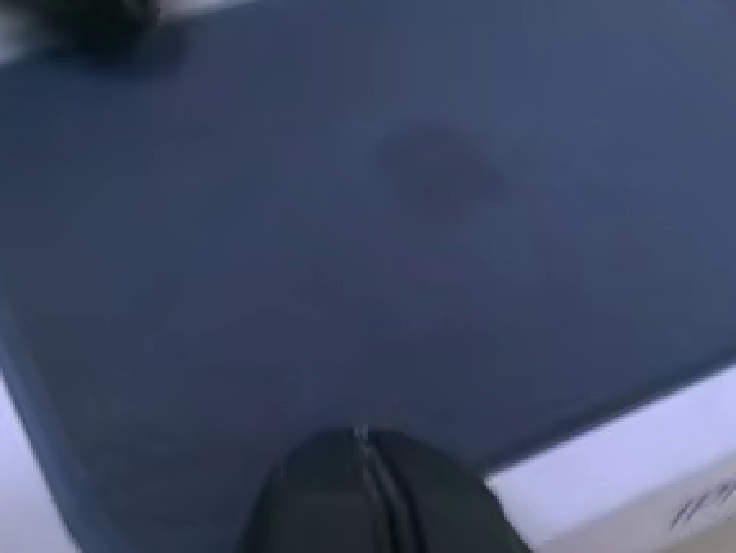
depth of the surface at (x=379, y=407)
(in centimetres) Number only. 10.6
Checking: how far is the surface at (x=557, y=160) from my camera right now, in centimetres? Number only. 12.9
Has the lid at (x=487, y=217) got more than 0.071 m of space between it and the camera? Yes.
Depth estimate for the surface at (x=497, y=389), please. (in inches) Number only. 4.3
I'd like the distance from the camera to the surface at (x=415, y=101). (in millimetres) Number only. 132
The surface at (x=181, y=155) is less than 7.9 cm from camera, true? No.
